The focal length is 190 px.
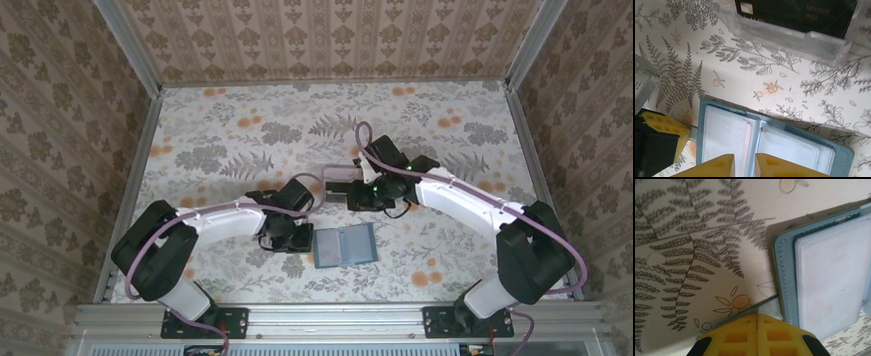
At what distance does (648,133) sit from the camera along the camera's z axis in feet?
0.564

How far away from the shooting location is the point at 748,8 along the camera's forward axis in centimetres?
15.0

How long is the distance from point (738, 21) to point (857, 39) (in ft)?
0.333

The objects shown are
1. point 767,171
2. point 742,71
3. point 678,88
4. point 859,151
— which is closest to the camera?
point 767,171

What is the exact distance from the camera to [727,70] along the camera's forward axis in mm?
202

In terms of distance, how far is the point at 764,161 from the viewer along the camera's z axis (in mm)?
81

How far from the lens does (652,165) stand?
0.614 ft

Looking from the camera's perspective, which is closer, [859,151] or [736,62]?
[859,151]

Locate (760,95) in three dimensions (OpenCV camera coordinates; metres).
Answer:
(0.007, 0.007, 0.191)

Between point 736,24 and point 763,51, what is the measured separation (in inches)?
1.52

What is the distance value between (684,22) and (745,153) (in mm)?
160

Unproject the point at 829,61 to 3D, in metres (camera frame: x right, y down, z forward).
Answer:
(0.062, -0.022, 0.159)

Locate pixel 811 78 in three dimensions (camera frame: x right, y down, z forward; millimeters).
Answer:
(50, -9, 168)

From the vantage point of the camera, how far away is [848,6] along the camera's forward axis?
11.1 centimetres

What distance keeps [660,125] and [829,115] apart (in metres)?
0.168

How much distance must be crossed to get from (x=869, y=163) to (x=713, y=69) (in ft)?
0.549

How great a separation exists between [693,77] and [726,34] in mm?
67

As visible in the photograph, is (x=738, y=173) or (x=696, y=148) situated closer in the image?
(x=738, y=173)

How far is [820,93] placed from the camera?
166mm

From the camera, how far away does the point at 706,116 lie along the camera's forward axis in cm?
21.5

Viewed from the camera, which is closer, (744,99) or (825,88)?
(825,88)

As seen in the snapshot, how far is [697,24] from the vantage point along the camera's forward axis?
20.9cm

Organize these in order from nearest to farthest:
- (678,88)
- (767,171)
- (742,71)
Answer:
(767,171), (742,71), (678,88)
